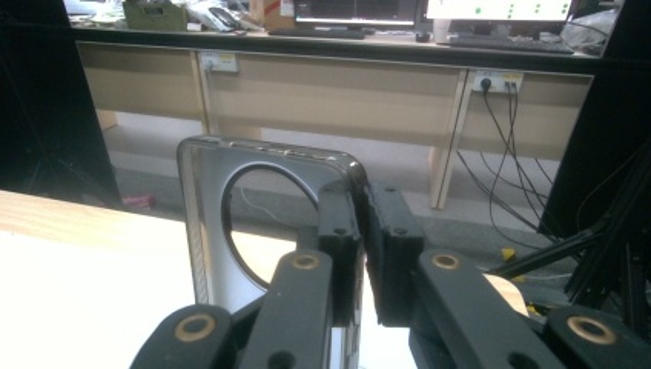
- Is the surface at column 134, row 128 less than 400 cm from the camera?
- Yes
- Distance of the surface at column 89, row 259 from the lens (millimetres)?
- 376 mm
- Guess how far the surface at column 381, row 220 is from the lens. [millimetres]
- 83 mm
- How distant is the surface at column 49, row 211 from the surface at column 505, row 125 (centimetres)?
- 147.8 cm
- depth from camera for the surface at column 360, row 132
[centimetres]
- 160.9 cm
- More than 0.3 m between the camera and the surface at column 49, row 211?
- Yes
